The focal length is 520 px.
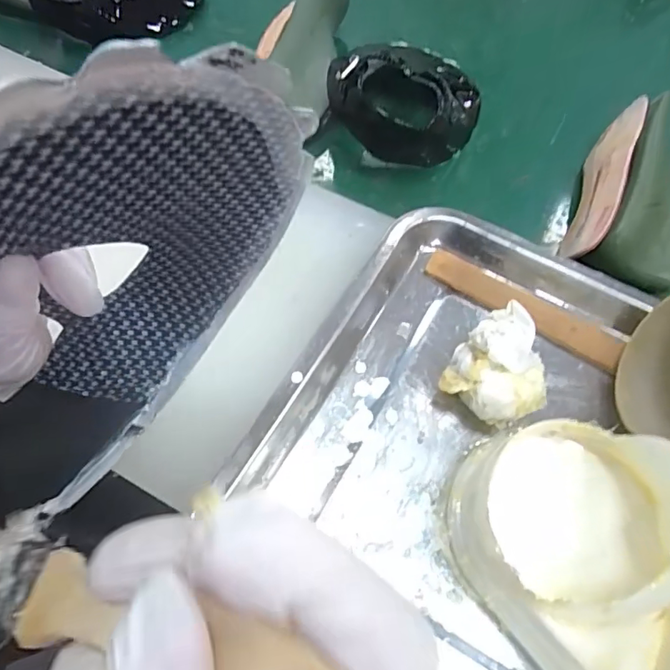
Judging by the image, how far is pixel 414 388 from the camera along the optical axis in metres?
0.323

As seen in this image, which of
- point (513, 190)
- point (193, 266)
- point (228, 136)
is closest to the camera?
point (228, 136)

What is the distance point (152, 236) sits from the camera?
18.1 cm

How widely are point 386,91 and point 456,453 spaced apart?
387 mm

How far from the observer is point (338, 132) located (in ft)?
1.582

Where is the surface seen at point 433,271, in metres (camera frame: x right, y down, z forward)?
(0.068, -0.045, 0.362)

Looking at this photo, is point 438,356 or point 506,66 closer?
point 438,356

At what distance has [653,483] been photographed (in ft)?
0.814

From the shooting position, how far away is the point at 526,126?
0.494 meters

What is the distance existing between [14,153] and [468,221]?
307 mm

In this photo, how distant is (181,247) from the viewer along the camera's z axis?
19.7 cm

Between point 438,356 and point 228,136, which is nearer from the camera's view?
point 228,136

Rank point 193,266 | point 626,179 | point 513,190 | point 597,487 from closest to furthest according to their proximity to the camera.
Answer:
point 193,266
point 597,487
point 626,179
point 513,190

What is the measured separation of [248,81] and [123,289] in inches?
5.09

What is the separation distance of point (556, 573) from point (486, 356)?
110mm

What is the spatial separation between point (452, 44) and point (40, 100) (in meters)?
0.577

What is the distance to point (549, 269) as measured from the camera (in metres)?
0.348

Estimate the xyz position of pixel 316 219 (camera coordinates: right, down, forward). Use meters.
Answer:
(-0.014, -0.085, 0.382)

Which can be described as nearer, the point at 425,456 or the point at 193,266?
the point at 193,266

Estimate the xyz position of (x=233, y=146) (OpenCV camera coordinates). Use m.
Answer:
(-0.028, -0.053, 0.145)

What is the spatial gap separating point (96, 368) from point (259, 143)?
135 mm

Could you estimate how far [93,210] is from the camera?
0.147m

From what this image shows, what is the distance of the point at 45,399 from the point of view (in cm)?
22.8
